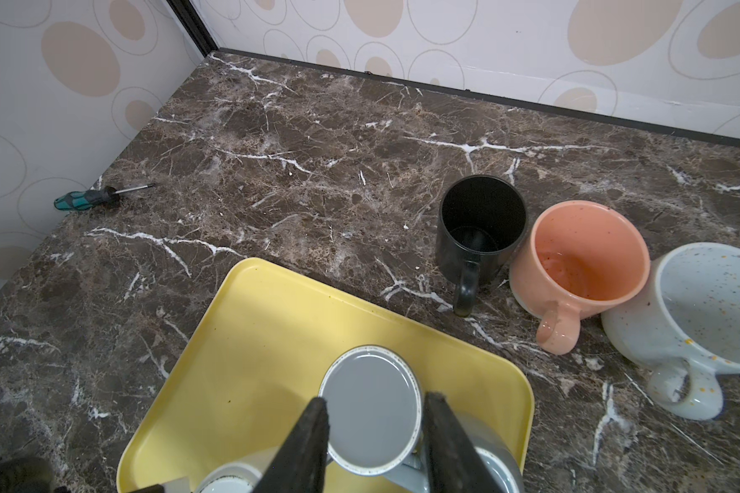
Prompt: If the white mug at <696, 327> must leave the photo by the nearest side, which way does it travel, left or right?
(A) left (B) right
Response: (B) right

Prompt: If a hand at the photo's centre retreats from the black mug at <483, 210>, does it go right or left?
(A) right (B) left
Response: (B) left

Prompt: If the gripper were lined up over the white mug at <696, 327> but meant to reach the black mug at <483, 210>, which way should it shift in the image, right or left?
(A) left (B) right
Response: (A) left

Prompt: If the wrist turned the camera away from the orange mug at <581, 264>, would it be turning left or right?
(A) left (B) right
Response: (A) left

